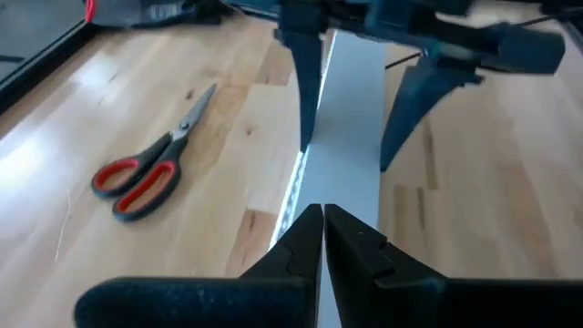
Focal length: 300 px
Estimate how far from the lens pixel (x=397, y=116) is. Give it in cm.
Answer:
approximately 18.2 cm
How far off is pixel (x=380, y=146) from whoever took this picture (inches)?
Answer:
approximately 7.8 in
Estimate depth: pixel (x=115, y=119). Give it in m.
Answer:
approximately 0.339 m
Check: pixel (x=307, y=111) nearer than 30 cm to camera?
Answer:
yes
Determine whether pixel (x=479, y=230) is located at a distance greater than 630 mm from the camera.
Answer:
no
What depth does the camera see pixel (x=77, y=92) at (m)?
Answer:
approximately 0.370 m
